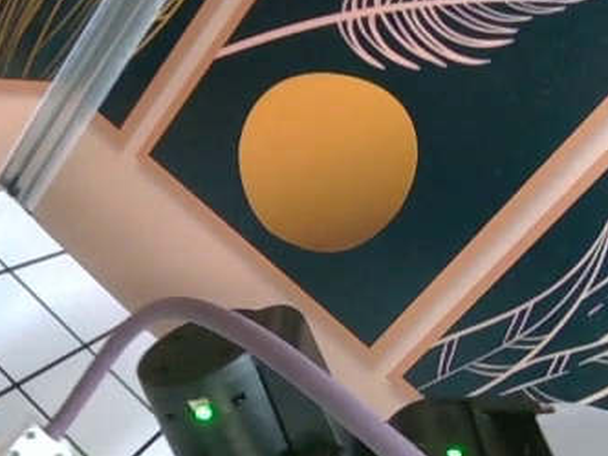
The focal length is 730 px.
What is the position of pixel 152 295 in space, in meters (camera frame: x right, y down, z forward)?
(-0.169, 0.076, 0.794)

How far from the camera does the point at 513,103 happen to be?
67.7cm

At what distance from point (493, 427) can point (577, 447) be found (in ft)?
0.10

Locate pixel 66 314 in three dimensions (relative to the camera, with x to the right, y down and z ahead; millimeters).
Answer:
(-216, 78, 637)

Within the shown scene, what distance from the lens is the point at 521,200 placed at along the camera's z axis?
0.69 meters

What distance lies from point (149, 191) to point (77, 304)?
6.66 inches

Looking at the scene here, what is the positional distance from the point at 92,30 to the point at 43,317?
1.008ft

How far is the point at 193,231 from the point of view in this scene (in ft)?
2.54

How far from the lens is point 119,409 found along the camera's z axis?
58.4 cm

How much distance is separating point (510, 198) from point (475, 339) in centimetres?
13.9

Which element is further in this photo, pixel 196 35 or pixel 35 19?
pixel 196 35

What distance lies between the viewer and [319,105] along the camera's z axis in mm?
720

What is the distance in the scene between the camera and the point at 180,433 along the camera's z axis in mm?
274

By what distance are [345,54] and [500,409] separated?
0.46 meters

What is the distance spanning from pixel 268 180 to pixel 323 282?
0.389 feet

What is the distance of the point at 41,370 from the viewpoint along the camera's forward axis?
55.5 centimetres

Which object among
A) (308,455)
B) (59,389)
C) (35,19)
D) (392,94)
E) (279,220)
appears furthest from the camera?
(279,220)

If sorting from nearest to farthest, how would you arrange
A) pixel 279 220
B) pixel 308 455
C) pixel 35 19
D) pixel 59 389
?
1. pixel 308 455
2. pixel 59 389
3. pixel 35 19
4. pixel 279 220

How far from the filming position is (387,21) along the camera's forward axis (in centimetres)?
69.1

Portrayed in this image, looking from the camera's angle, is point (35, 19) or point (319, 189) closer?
point (35, 19)

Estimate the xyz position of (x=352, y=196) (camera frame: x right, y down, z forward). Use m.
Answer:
(0.046, -0.030, 0.727)

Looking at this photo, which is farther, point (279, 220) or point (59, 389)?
point (279, 220)

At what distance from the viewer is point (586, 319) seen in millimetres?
693
